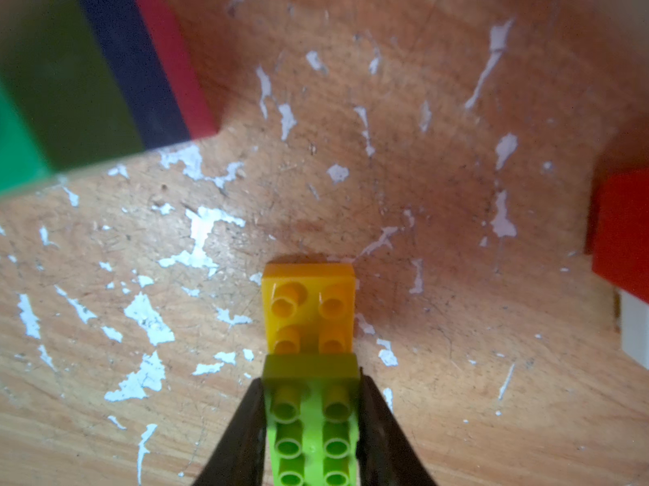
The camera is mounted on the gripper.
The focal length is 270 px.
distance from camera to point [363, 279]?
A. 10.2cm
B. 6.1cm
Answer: A.
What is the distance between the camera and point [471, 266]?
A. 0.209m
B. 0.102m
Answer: B.
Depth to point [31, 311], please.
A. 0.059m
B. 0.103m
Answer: B.
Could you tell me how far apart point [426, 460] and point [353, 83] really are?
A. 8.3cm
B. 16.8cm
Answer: B.
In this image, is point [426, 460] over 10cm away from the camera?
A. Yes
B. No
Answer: A.
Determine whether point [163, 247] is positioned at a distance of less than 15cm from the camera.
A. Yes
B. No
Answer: A.
